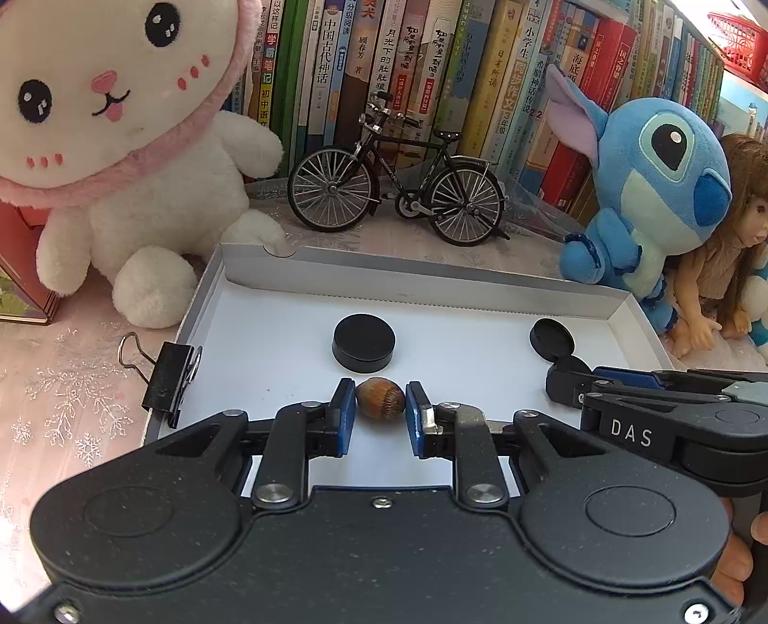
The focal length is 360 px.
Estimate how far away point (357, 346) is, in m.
0.185
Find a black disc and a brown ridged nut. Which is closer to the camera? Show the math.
Black disc: pixel (364, 339), depth ≈ 18.9 cm
Brown ridged nut: pixel (379, 397), depth ≈ 15.9 cm
Comparison: 15.9 < 18.9
Closer: brown ridged nut
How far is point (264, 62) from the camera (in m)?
0.210
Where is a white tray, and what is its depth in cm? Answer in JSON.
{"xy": [262, 315], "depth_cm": 19.8}
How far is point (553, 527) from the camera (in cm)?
4.6
